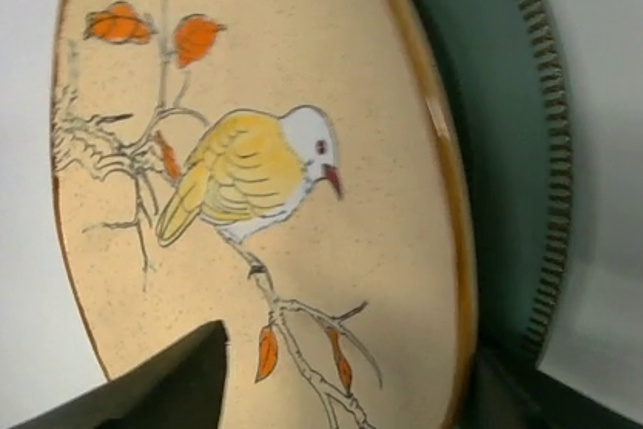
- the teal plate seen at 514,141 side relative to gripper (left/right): Right
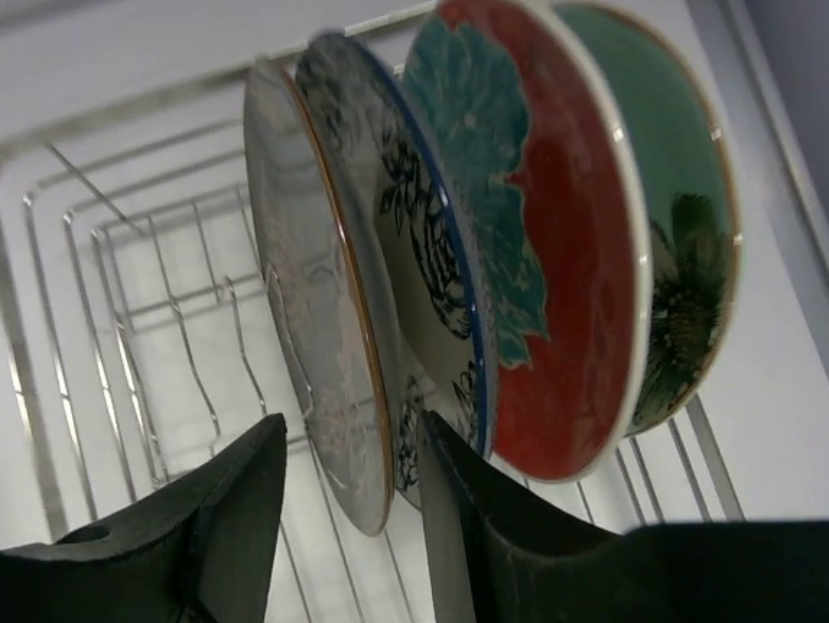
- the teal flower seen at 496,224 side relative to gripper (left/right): Right
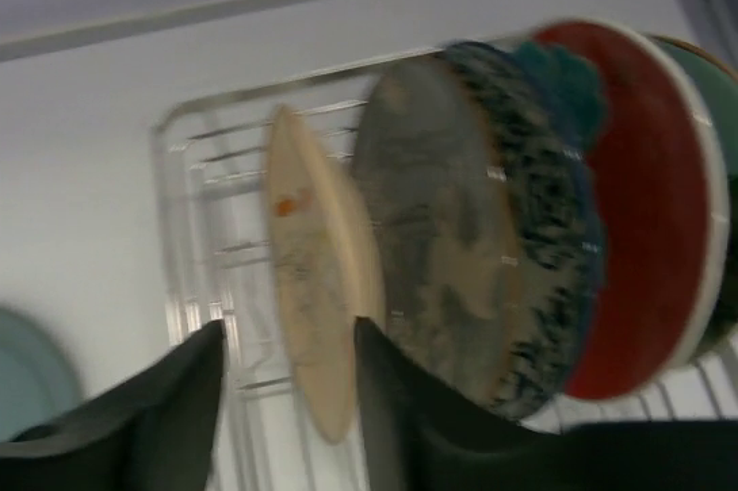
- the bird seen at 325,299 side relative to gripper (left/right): Right
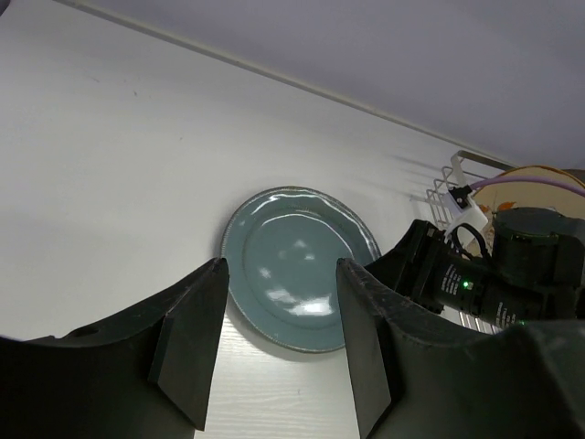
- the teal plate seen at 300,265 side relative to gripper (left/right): Right
